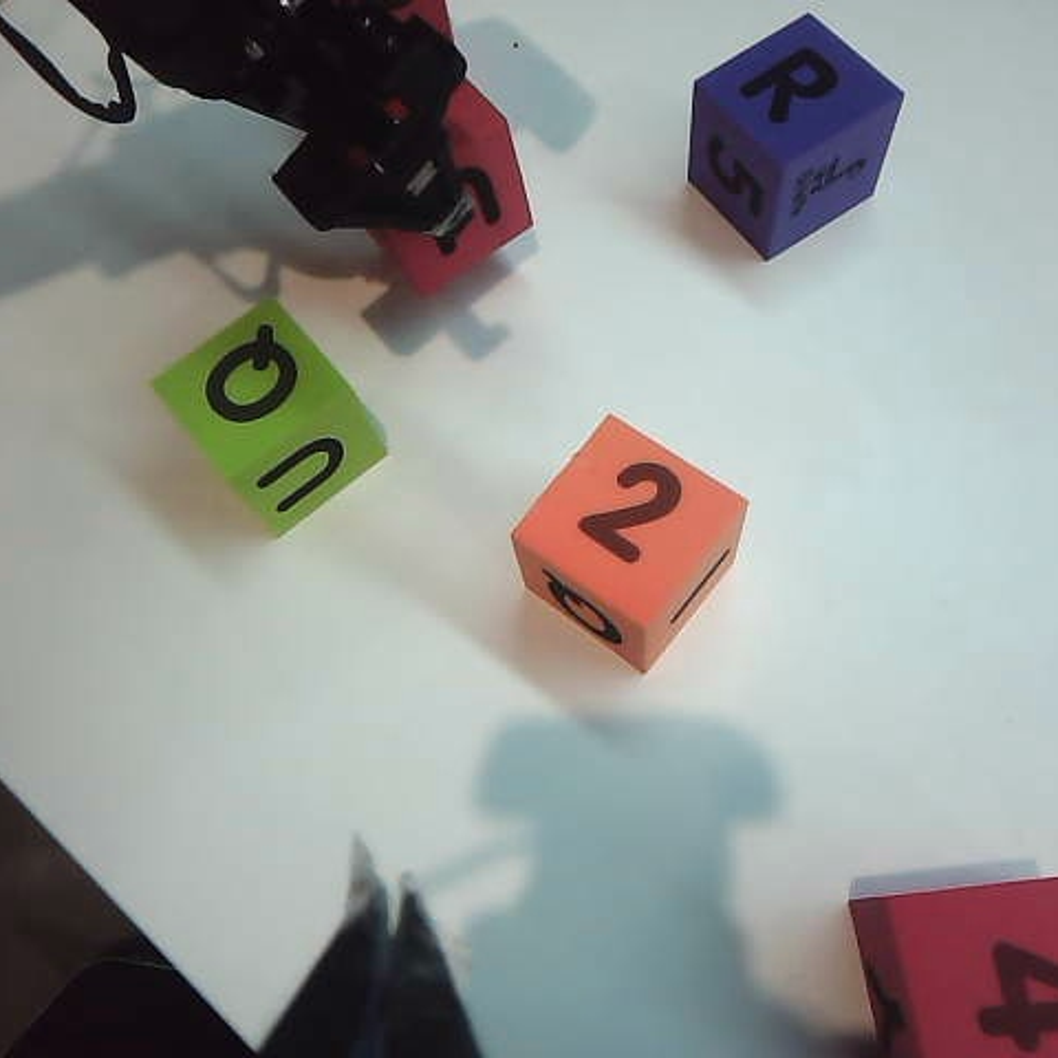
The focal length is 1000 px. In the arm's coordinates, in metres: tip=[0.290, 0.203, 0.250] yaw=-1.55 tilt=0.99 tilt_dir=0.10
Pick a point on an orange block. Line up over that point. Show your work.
Orange block: pixel (631, 534)
Spot straight below the gripper: (557, 970)
Gap right in the picture: about 0.027 m
Gap up in the picture: about 0.115 m
Picture right, in the arm's axes = (cos(yaw), sin(yaw)) = (cos(-1.55), sin(-1.55)) = (0.021, -1.000)
Picture up, in the arm's axes = (-sin(yaw), cos(yaw)) = (1.000, 0.021)
Move = gap right * picture right + gap up * picture up = 0.027 * (0.021, -1.000) + 0.115 * (1.000, 0.021) = (0.116, -0.025) m
Goal = tip + move = (0.290, 0.203) + (0.116, -0.025) = (0.406, 0.178) m
Length of the move = sqrt(0.116^2 + (-0.025)^2) = 0.119 m
Lined up to begin with (within 0.02 m)? 0.119 >= 0.02, so no
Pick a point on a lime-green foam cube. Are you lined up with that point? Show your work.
Lime-green foam cube: pixel (258, 395)
Spot straight below the gripper: (557, 970)
Gap right in the picture: about -0.092 m
Gap up in the picture: about 0.170 m
Picture right, in the arm's axes = (cos(yaw), sin(yaw)) = (cos(-1.55), sin(-1.55)) = (0.021, -1.000)
Picture up, in the arm's axes = (-sin(yaw), cos(yaw)) = (1.000, 0.021)
Move = gap right * picture right + gap up * picture up = -0.092 * (0.021, -1.000) + 0.170 * (1.000, 0.021) = (0.168, 0.096) m
Goal = tip + move = (0.290, 0.203) + (0.168, 0.096) = (0.458, 0.299) m
Length of the move = sqrt(0.168^2 + 0.096^2) = 0.193 m
Lined up (within 0.02 m)? 0.193 >= 0.02, so no
